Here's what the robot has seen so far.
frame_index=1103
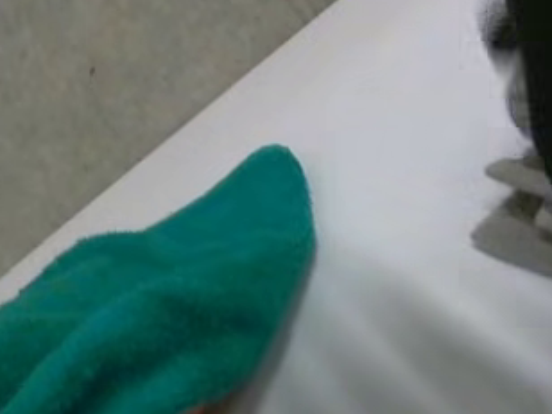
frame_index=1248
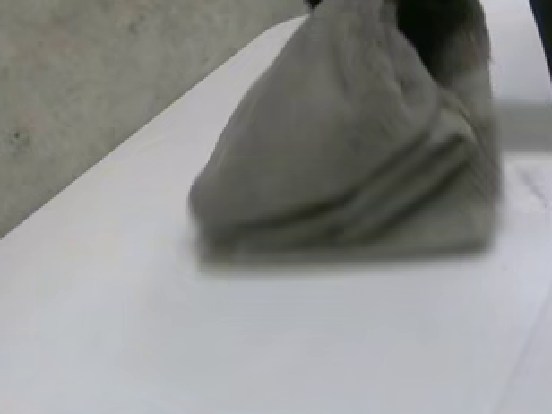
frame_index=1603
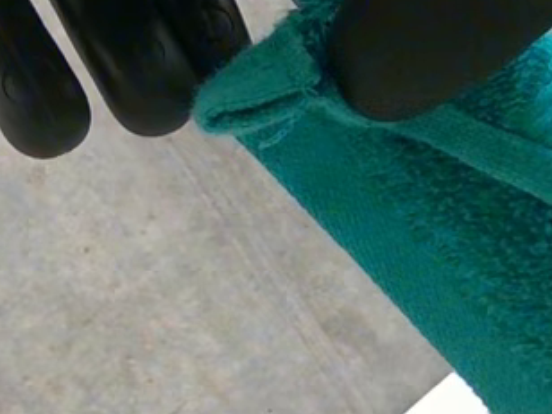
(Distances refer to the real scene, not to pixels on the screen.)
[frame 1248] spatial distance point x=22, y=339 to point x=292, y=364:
229 mm
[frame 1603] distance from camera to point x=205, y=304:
696 mm
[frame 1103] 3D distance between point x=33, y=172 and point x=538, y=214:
515 mm
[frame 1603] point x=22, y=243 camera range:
651 mm
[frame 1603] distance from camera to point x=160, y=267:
686 mm
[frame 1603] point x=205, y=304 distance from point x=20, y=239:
186 mm
